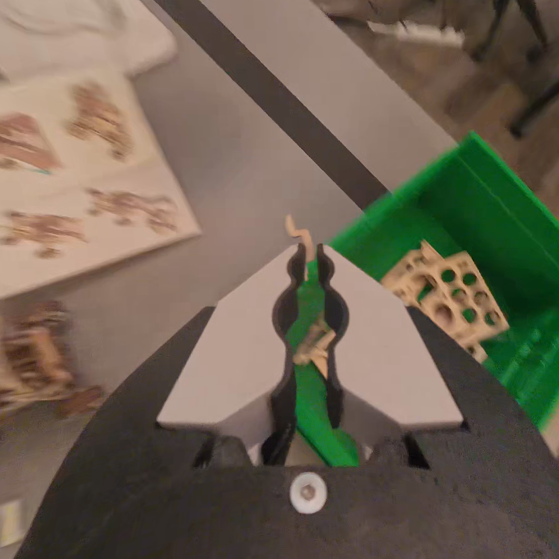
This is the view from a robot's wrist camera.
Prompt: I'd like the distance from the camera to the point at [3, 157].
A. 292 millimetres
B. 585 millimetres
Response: A

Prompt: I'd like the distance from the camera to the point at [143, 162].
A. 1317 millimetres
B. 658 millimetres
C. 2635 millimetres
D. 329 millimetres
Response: D

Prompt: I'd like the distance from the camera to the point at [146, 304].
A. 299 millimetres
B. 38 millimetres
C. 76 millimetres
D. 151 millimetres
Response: A

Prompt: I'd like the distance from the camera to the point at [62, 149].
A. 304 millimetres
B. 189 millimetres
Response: A

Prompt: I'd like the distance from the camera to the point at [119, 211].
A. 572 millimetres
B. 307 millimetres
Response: B

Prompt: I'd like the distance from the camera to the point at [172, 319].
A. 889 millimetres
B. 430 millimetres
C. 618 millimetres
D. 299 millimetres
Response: D

